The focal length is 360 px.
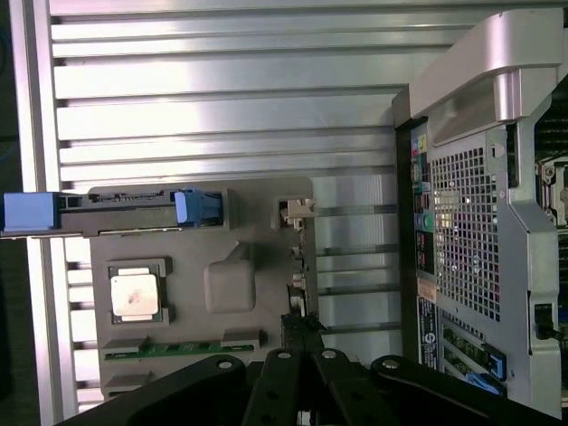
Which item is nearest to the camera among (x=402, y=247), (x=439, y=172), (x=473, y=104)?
(x=473, y=104)

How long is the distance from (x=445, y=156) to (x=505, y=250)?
9.4 centimetres

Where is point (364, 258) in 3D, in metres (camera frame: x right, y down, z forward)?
(0.080, 0.046, 0.358)

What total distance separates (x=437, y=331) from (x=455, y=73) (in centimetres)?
23.9

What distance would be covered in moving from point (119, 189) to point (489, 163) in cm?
30.8

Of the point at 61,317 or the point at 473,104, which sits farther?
the point at 61,317

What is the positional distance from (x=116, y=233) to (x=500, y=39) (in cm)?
23.5

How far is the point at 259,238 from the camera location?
0.348m

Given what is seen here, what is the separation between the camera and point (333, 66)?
0.353 metres

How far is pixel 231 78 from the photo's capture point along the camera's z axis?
0.352 metres

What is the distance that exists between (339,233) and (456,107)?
15.5 cm

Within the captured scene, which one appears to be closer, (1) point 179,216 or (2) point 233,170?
(1) point 179,216

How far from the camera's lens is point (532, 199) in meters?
0.204

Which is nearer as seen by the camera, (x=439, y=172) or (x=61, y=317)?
(x=439, y=172)

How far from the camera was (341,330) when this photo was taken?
0.358m

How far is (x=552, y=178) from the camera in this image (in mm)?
339

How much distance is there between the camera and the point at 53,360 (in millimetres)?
353

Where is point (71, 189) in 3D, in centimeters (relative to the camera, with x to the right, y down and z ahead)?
(-21.2, -2.3, 35.1)

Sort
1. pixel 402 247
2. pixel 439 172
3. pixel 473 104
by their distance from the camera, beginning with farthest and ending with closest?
1. pixel 402 247
2. pixel 439 172
3. pixel 473 104

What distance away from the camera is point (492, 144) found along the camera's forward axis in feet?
0.667

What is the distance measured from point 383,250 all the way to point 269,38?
0.240 metres

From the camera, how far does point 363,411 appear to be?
0.247ft

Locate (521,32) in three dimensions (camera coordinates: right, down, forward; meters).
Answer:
(0.126, -0.096, 0.188)
